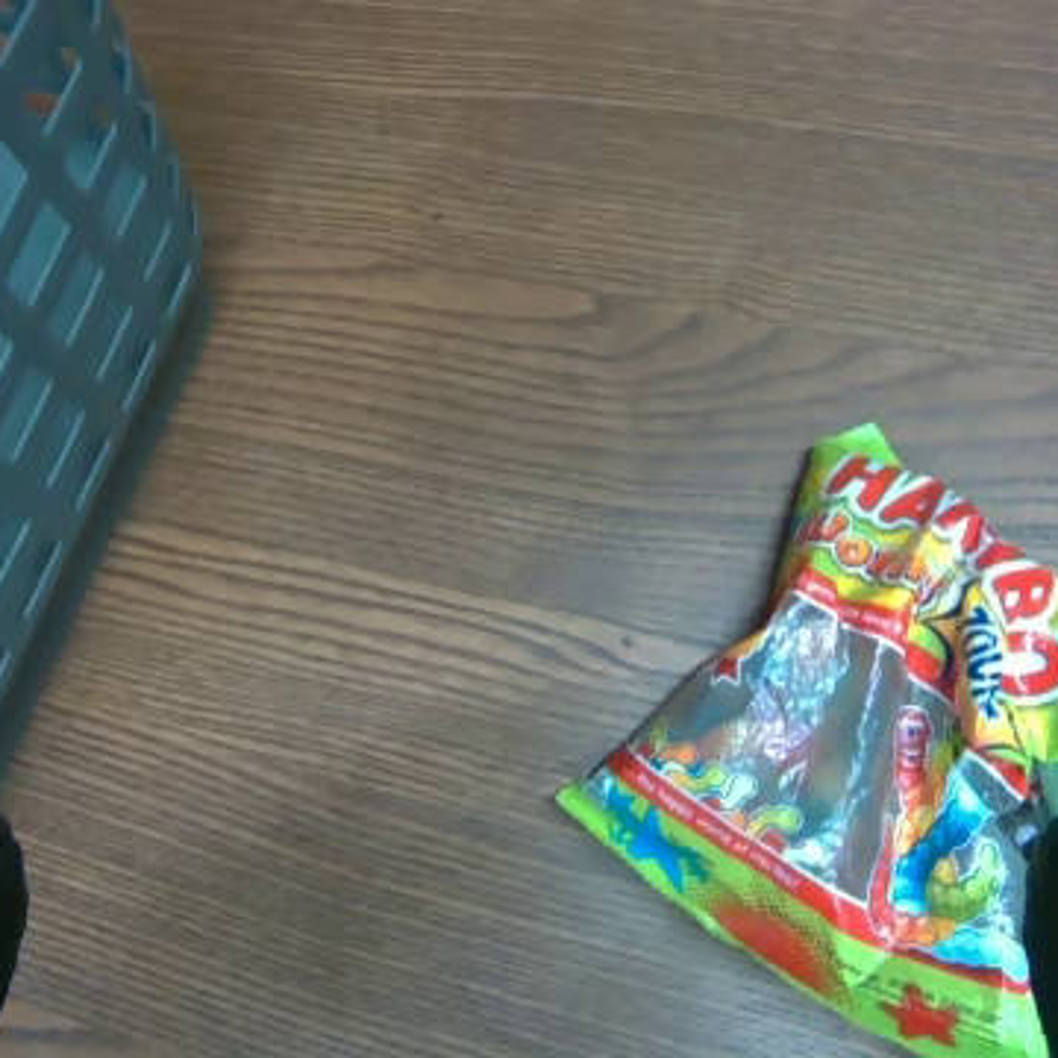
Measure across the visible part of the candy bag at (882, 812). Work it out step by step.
Real size ≈ 13.4 cm
Opposite edges: (771, 964), (1054, 580)
Size in the image = √((1054 - 771)² + (964 - 580)²) = 477 px
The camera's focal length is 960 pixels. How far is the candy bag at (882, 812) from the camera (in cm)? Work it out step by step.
Depth = focal length · real size / size in the image = 960 · 13.4 / 477 = 27.0 cm
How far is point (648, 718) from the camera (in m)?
0.301
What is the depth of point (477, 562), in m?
0.334
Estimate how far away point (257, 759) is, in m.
0.320
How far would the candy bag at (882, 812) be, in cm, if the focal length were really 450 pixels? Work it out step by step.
Depth = focal length · real size / size in the image = 450 · 13.4 / 477 = 12.6 cm
